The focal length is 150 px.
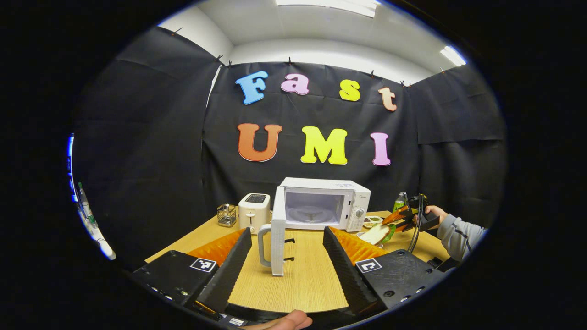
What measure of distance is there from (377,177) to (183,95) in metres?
1.490

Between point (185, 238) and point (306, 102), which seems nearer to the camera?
point (185, 238)

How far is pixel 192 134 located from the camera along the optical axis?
777 mm

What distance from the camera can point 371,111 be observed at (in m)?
0.943

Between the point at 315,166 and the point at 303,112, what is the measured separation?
0.446m

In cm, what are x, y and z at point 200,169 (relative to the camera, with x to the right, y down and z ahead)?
(-60.8, 1.7, 84.8)

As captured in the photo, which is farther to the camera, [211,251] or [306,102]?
[306,102]

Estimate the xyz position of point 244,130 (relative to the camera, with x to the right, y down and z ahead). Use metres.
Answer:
(-0.320, -0.289, 0.937)

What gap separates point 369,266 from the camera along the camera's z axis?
0.057 meters

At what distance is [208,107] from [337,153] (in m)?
1.012

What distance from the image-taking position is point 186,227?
2.317ft

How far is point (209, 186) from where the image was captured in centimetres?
90.6

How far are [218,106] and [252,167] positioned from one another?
57.9cm

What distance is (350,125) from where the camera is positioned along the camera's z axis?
974mm

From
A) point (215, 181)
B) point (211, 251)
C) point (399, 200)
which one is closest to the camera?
point (211, 251)

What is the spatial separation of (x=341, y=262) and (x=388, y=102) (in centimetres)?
137.8

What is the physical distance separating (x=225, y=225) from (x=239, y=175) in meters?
0.437

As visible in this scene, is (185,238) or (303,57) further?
(303,57)

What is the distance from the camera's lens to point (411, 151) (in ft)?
2.969

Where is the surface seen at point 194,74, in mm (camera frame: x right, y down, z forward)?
(-687, -748, 659)

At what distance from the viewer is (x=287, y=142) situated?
968 mm

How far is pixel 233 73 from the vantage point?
0.909 metres

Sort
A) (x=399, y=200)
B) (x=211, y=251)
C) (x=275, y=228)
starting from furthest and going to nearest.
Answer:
1. (x=399, y=200)
2. (x=275, y=228)
3. (x=211, y=251)
